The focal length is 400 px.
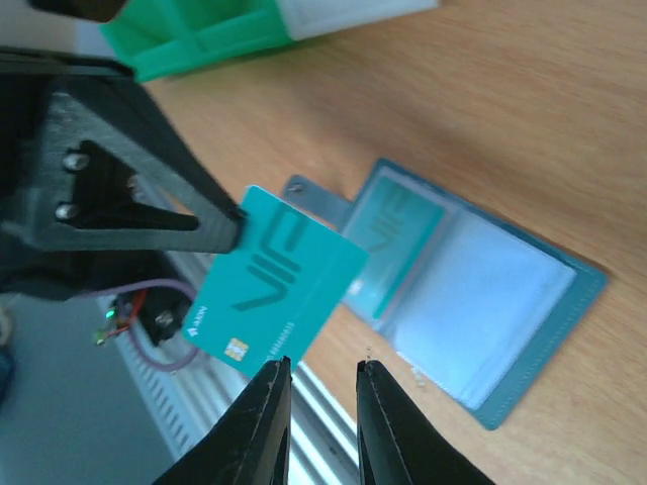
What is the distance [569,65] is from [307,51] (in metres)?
0.207

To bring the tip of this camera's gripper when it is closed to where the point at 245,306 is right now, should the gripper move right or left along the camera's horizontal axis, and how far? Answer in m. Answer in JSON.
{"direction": "left", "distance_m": 0.033}

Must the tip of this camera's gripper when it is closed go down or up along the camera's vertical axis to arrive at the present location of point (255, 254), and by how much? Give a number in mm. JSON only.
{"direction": "up", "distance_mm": 28}

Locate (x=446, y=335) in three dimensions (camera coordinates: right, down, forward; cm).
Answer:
(7.4, 5.7, 23.5)

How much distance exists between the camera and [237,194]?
37.3 centimetres

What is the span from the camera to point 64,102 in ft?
0.428

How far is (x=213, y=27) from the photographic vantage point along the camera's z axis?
0.351m

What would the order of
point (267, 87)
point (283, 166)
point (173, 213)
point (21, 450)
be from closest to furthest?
point (173, 213) → point (283, 166) → point (267, 87) → point (21, 450)

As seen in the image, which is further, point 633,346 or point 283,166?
point 283,166

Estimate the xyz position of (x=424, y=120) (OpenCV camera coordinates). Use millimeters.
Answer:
(71, -82, 273)

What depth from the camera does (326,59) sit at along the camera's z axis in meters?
0.333

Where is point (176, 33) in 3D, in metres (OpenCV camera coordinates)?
(-0.137, -0.195, 0.373)

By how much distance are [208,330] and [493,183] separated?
18.4cm

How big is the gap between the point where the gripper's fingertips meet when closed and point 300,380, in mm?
223

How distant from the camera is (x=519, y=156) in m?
0.234

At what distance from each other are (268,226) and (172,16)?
307 millimetres

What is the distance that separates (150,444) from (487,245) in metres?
0.368

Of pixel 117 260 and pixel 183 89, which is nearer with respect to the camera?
pixel 117 260

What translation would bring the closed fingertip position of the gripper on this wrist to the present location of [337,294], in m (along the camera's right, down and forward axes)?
(0.006, -0.011, 0.069)

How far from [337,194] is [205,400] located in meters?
0.218

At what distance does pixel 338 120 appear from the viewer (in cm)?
31.7

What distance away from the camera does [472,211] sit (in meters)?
0.239

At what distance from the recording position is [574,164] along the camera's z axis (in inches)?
8.53

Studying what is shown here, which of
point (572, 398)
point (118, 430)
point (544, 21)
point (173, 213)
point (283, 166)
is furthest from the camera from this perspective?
point (118, 430)

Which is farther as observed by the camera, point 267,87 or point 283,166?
point 267,87

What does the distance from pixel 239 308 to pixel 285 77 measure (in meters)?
0.255

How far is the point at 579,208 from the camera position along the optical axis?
0.697ft
